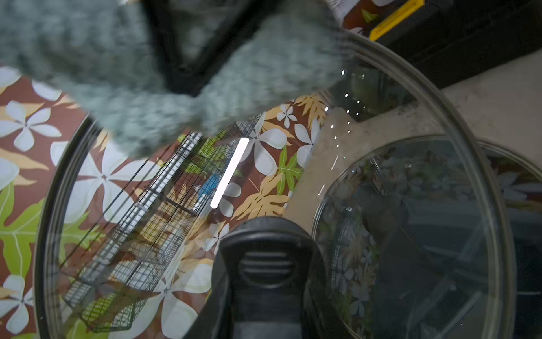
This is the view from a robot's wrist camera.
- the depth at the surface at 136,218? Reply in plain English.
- The range from the camera to the surface at 136,218 is 46.5 centimetres.
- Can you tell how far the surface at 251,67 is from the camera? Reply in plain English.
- The distance from the camera to the surface at 251,67 comes out to 8.7 centimetres.
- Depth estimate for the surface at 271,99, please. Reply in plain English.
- The surface at 271,99 sits 9.0 centimetres from the camera.
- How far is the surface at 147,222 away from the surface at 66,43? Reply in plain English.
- The estimated distance from the surface at 66,43 to the surface at 147,222 is 52.7 centimetres.
